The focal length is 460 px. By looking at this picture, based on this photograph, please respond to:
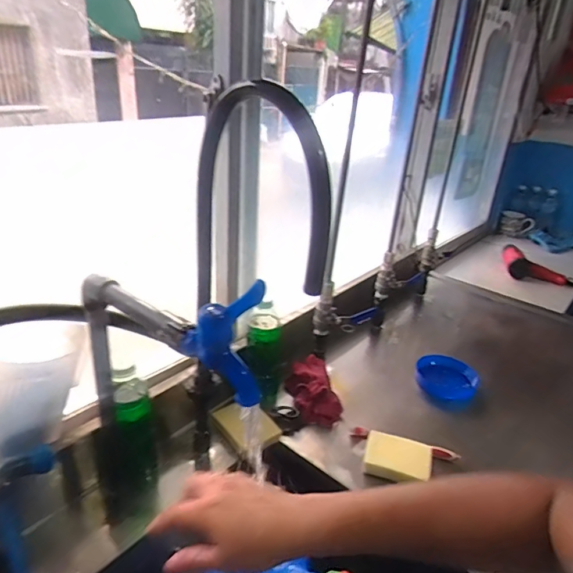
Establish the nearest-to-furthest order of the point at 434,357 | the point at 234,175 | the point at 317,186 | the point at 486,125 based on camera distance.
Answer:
the point at 317,186 → the point at 234,175 → the point at 434,357 → the point at 486,125

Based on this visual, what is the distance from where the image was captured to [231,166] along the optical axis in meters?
0.780

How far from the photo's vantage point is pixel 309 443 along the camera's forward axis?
797 mm

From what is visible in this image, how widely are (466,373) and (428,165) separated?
0.597 meters

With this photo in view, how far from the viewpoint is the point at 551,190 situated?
6.293 ft

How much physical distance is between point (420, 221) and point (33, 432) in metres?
1.078

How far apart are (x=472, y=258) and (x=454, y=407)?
926mm

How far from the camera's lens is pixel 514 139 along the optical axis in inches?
69.30

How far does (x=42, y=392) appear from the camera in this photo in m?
0.563

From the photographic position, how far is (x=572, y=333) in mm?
1162

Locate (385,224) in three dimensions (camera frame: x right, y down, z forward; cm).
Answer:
(27.4, -17.4, 127.8)

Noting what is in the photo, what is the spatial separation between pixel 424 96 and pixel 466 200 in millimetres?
598

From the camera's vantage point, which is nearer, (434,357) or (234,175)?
(234,175)

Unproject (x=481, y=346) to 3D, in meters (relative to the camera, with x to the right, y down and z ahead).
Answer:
(0.470, 0.145, 1.107)

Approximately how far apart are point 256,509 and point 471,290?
113.2 centimetres

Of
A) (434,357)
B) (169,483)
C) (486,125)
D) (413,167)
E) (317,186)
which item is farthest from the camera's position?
(486,125)

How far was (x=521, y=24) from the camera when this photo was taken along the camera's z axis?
4.648 ft

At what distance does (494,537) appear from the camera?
1.186ft

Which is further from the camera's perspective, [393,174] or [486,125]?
[486,125]

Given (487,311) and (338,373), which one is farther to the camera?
(487,311)

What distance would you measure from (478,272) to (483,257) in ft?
0.678

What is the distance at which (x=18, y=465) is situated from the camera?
542 millimetres
